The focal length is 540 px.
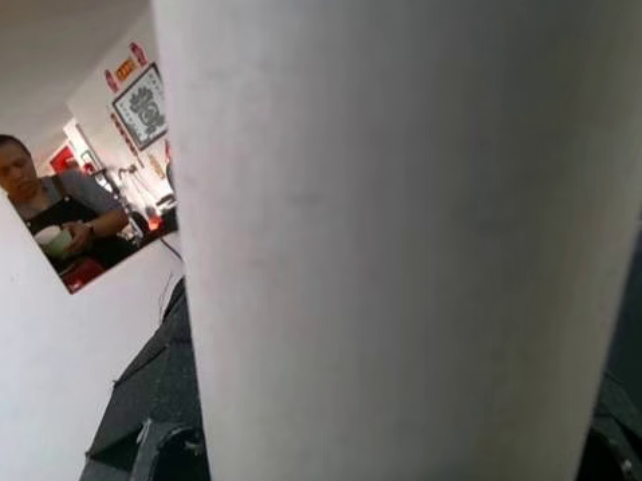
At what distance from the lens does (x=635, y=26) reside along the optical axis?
4.7 cm

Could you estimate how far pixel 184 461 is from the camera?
0.06 metres

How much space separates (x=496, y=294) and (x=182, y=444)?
39 mm

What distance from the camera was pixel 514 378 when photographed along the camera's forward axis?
0.191ft

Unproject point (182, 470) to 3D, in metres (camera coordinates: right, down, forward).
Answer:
(-0.016, 0.026, 0.062)

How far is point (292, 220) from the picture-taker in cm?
5.1

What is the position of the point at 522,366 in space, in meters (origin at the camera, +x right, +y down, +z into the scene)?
(0.021, 0.013, 0.058)

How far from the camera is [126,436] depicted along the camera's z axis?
6.3 cm

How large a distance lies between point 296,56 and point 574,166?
27mm

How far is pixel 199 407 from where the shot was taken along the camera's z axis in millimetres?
66

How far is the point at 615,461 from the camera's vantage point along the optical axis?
0.221 feet

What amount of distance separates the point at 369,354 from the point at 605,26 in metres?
0.04

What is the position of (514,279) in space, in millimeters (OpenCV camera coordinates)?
(19, 4, 53)

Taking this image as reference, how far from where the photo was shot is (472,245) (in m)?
0.05

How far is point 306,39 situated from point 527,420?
0.05 meters

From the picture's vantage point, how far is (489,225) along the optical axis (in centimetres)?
5.1
